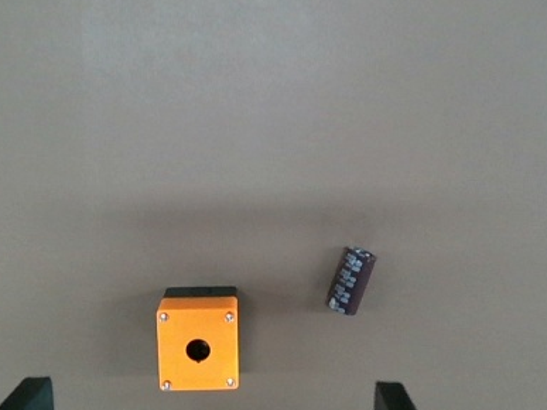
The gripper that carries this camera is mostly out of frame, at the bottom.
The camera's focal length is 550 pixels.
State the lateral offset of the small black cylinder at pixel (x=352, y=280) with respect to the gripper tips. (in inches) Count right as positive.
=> +4.2
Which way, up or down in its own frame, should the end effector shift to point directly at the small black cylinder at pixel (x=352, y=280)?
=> down
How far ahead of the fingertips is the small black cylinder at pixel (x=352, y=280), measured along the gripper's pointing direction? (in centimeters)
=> 35.5
